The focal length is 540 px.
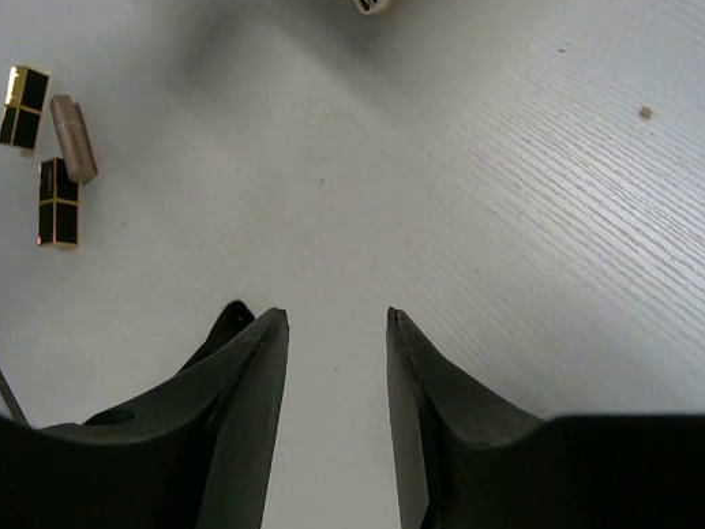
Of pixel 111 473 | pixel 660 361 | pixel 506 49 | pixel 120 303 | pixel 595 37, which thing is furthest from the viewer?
pixel 120 303

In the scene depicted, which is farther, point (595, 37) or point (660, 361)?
point (595, 37)

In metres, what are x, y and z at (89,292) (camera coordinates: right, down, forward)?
(-0.221, 0.023, 0.449)

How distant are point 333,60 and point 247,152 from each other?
87mm

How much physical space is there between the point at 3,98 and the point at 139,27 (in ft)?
0.647

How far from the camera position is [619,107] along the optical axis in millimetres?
267

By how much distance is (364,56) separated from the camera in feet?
1.114

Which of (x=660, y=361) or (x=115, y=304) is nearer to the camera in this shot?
(x=660, y=361)

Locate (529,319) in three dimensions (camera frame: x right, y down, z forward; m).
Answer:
(0.093, 0.029, 0.280)

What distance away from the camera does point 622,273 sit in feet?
0.857

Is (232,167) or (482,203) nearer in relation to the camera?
(482,203)

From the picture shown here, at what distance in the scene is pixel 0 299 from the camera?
1.668 ft

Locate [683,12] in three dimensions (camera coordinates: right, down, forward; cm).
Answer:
(16.2, -12.3, 25.6)

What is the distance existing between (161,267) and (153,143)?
0.329 feet

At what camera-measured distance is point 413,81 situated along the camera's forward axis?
1.057 ft

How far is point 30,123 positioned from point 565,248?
0.479 metres

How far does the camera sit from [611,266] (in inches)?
10.39

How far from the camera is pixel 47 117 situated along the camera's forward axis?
0.495m

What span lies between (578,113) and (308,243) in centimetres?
17.6

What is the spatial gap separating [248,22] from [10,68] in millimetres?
304

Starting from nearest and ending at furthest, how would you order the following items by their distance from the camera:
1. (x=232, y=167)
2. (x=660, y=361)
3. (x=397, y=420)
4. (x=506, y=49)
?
(x=397, y=420)
(x=660, y=361)
(x=506, y=49)
(x=232, y=167)

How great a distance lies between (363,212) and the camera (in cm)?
33.2

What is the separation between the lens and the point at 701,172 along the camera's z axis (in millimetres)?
248
